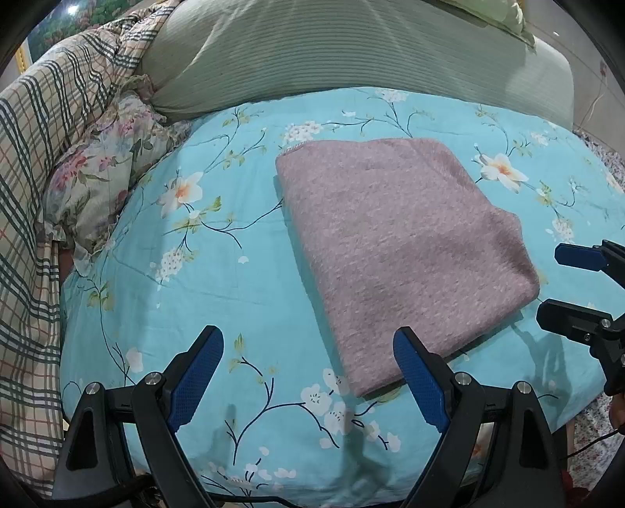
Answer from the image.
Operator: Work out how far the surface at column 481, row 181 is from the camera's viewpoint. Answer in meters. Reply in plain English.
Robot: From the viewpoint of this photo, the surface at column 481, row 181 is 0.310 m away.
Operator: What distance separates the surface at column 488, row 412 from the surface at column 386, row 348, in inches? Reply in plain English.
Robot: Taking depth into account, the surface at column 488, row 412 and the surface at column 386, row 348 are 4.7 in apart.
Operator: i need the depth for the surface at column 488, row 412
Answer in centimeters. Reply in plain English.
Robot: The surface at column 488, row 412 appears at a camera distance of 5.5 cm.
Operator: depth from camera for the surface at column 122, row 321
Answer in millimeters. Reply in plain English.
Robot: The distance from the camera to the surface at column 122, row 321 is 249 mm.
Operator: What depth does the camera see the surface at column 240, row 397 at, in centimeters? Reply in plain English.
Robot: The surface at column 240, row 397 appears at a camera distance of 19.0 cm.
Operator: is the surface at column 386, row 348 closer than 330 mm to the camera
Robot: yes
